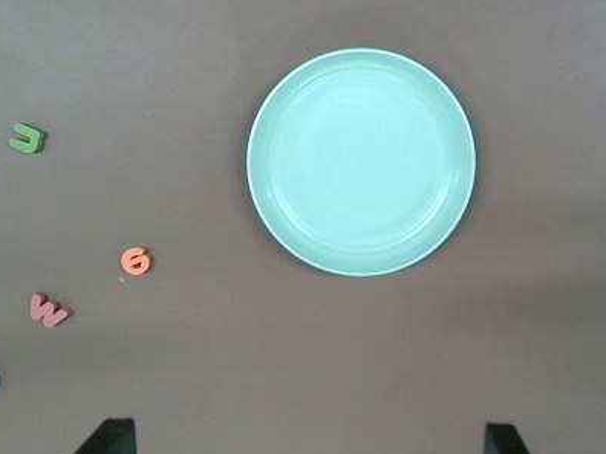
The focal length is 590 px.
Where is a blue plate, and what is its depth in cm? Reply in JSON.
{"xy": [361, 153], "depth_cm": 53.3}
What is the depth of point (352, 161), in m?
0.534
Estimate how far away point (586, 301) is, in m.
0.566
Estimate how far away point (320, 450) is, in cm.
59.7
